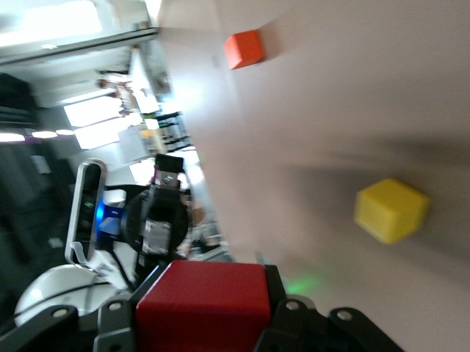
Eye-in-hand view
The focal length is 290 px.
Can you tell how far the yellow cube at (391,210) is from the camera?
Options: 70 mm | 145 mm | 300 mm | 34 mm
300 mm
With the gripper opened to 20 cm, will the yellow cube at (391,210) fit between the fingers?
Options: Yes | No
Yes
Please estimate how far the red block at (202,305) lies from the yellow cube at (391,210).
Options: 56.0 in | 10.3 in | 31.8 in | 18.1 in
10.3 in
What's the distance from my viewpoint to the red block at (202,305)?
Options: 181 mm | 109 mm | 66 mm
109 mm
